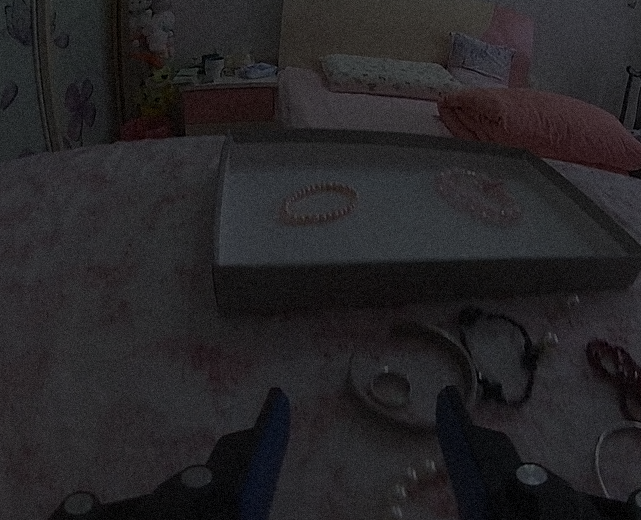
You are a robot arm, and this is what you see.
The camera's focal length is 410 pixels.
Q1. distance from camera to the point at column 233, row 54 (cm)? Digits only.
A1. 192.6

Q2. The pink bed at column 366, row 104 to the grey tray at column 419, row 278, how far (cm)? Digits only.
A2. 152.8

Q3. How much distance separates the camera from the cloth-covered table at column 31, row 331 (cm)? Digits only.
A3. 19.9

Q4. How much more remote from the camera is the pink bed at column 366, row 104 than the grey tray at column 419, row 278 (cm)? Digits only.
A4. 137.6

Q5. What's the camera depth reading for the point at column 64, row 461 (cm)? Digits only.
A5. 14.1

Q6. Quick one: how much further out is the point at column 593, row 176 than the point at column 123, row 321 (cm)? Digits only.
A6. 27.2

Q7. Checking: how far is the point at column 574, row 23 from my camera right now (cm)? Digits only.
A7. 202.2

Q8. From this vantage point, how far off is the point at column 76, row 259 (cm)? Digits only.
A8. 25.6

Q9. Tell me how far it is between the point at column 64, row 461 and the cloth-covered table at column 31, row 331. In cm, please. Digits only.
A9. 9.4

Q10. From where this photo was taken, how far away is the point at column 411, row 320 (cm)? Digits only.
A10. 23.0

